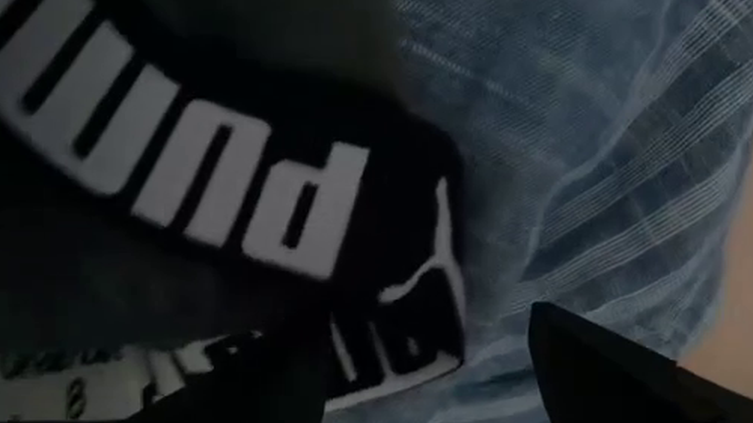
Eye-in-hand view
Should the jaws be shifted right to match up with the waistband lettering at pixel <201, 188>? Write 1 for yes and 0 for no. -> 0
